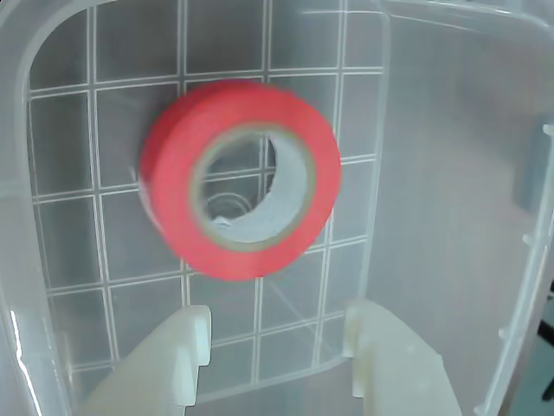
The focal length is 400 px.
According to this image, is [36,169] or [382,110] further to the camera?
[382,110]

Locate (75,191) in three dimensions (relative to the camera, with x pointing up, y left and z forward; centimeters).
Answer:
(0.2, 7.3, 13.6)

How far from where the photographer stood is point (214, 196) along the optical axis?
0.515ft

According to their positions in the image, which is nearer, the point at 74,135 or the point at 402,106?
the point at 74,135

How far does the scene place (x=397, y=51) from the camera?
0.579ft

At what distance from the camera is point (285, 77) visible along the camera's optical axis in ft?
0.514

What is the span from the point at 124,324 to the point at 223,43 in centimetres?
13.1

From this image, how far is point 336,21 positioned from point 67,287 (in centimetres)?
16.2

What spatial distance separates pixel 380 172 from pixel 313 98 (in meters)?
0.060

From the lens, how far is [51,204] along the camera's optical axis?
133mm

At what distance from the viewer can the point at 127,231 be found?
0.152 m

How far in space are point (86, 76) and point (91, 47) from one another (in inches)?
0.42

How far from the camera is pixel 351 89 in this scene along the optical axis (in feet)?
0.567

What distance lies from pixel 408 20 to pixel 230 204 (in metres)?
0.125

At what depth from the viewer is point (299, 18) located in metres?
0.148

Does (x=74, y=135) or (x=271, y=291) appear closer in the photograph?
(x=74, y=135)

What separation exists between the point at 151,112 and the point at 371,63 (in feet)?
0.336

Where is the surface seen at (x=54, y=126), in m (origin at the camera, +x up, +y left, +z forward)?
(0.025, 0.076, 0.123)

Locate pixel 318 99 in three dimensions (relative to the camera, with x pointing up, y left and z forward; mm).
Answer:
(42, -21, 167)

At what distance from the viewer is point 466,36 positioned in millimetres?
194

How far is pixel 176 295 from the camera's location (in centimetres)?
17.4
